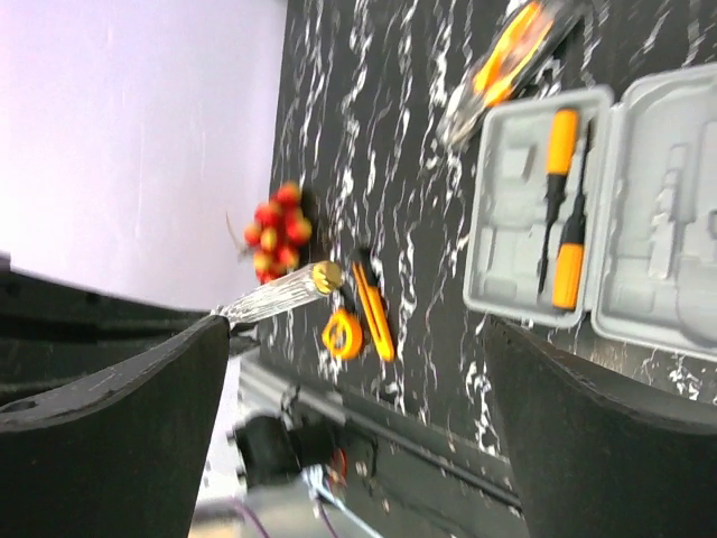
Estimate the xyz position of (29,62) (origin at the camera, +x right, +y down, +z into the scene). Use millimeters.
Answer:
(-472, -300, 615)

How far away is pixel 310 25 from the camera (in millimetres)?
744

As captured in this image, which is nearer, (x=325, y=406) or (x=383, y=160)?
(x=383, y=160)

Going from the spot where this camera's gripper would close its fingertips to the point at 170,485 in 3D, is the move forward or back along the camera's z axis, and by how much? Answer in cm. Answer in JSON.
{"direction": "back", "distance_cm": 4.9}

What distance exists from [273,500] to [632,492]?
0.80 meters

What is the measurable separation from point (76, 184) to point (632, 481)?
0.79m

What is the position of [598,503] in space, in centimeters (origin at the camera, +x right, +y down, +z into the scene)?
(4.2, 4.1, 7.7)

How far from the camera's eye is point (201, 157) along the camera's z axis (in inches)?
30.68

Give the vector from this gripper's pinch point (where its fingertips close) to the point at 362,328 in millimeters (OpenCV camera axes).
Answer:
(1, 56, 452)

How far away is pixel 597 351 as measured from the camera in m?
0.37

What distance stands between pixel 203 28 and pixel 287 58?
15.0cm

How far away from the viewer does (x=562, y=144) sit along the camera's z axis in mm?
378

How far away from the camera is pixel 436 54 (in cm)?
52.4

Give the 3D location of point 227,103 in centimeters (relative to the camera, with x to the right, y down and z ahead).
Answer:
(-24.7, -31.2, 80.0)

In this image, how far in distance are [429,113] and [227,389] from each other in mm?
646

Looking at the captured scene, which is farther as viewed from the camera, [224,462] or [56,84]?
[56,84]

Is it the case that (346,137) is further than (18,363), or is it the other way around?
(346,137)

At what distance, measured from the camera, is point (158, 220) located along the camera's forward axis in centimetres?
74.7

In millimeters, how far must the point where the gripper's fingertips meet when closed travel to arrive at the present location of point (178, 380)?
62

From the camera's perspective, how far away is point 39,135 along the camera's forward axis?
63.2cm

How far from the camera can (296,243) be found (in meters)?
0.71

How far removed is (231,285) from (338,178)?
0.33 m

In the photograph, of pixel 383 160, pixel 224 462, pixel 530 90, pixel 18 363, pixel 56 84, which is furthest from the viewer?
pixel 56 84

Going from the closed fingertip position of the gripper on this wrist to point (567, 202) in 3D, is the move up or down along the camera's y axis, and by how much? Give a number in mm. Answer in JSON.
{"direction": "up", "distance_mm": 82}

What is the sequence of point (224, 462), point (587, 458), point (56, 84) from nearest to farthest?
point (587, 458)
point (224, 462)
point (56, 84)

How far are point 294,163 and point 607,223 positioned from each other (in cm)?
54.0

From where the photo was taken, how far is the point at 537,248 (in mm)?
398
